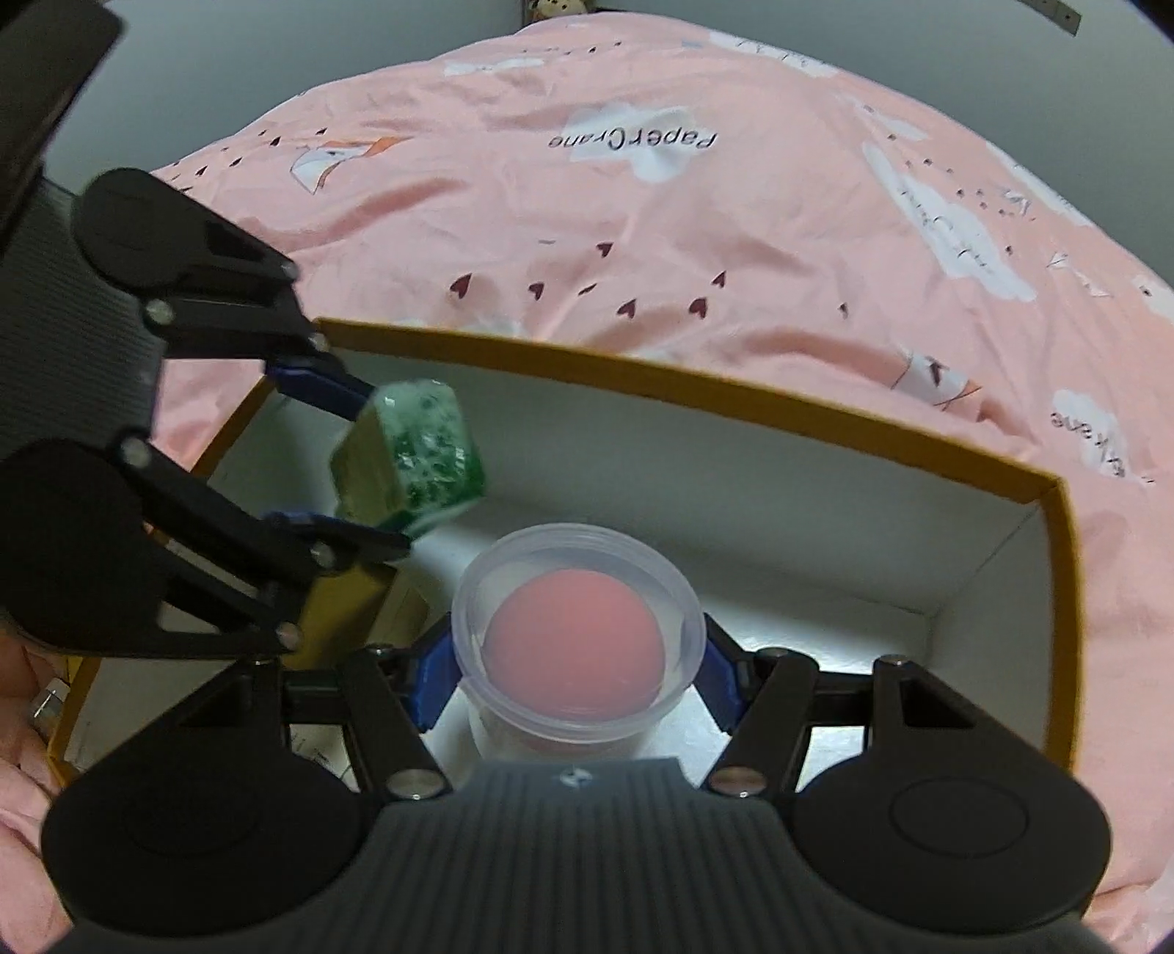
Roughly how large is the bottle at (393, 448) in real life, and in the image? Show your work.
Physical size ≈ 4.8 cm
Edge pixels: (372, 394), (426, 532)
Size in pixels = √((426 − 372)² + (532 − 394)²) = 148 px
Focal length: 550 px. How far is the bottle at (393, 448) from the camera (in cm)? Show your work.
Distance from the camera = focal length × physical size / size in pixels = 550 × 4.8 / 148 = 17.8 cm
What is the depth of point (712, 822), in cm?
4.7
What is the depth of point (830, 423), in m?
0.16
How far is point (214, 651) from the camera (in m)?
0.10
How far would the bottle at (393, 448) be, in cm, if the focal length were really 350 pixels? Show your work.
Distance from the camera = focal length × physical size / size in pixels = 350 × 4.8 / 148 = 11.4 cm
